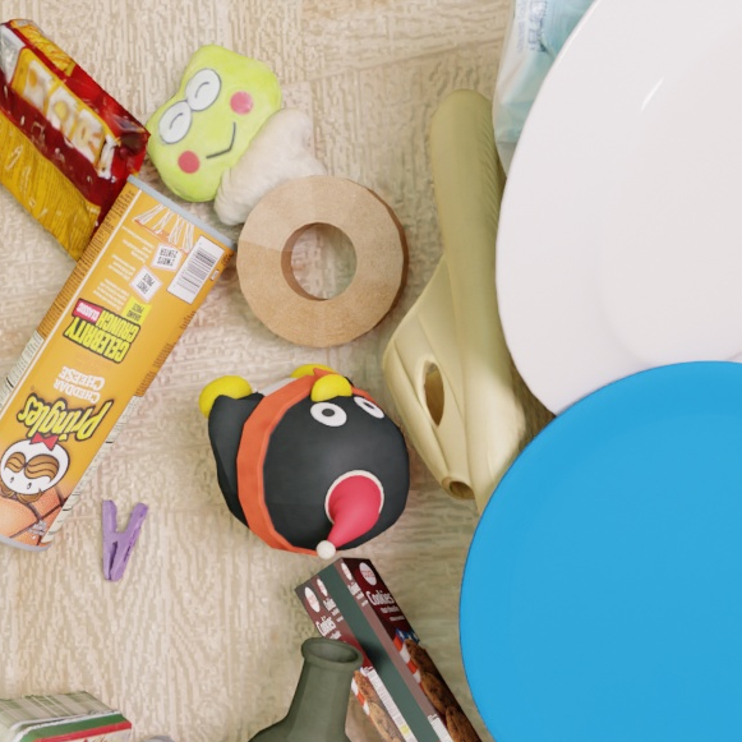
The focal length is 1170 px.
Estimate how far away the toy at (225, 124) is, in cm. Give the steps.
Edge pixels: (194, 52), (277, 185)
Physical size ≈ 9.2 cm
Apparent size = √((277 − 194)² + (185 − 52)²) = 157 px
Depth = focal length × physical size ÷ apparent size = 1170 × 9.2 ÷ 157 = 68.6 cm
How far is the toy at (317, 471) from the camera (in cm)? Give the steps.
Edge pixels: (213, 457), (409, 457)
Physical size ≈ 10.3 cm
Apparent size = 409 − 213 = 196 px
Depth = focal length × physical size ÷ apparent size = 1170 × 10.3 ÷ 196 = 61.5 cm
